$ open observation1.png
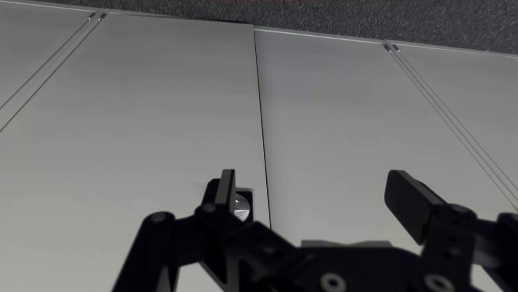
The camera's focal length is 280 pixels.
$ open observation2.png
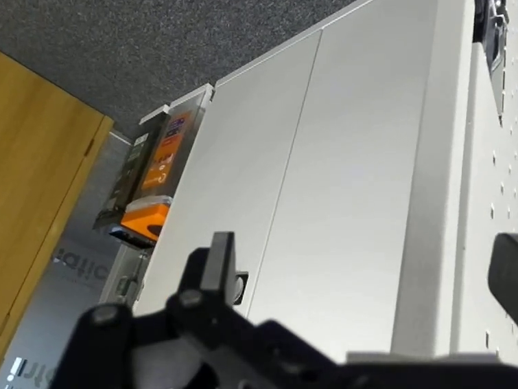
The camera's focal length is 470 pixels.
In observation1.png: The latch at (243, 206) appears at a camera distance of 0.565 metres.
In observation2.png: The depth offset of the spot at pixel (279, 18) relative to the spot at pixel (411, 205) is 1.513 metres.
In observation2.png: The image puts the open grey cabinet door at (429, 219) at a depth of 0.191 metres.
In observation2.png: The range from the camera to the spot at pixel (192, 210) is 1.722 metres.
